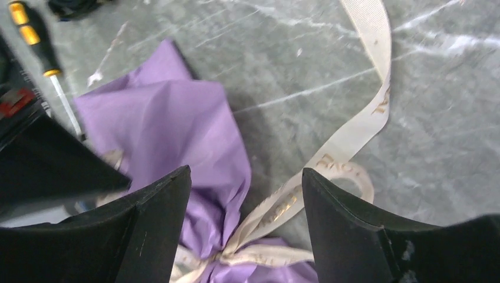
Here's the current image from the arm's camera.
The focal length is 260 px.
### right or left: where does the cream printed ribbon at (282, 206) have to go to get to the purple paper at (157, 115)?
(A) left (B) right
(A)

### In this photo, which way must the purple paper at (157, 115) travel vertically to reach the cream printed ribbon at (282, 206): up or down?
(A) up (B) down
(B)

